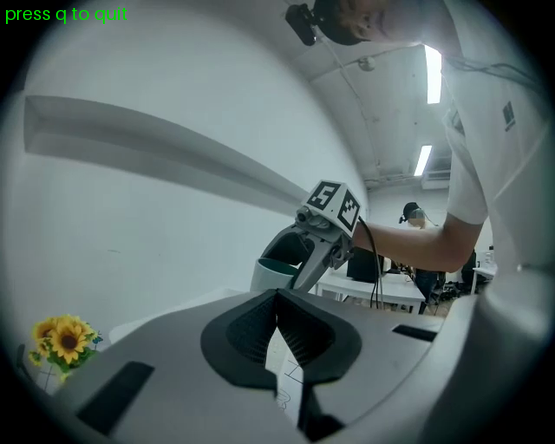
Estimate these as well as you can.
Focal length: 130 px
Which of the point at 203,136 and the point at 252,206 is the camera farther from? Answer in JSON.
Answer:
{"answer": "point at 252,206"}
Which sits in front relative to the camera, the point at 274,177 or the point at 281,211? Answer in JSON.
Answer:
{"answer": "point at 274,177"}
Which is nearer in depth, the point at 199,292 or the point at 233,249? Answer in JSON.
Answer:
{"answer": "point at 199,292"}
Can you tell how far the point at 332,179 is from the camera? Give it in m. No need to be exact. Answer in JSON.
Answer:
{"answer_m": 1.24}
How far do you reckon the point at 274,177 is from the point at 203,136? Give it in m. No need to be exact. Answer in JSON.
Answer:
{"answer_m": 0.39}
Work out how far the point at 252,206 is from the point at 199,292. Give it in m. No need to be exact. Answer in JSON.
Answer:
{"answer_m": 0.49}
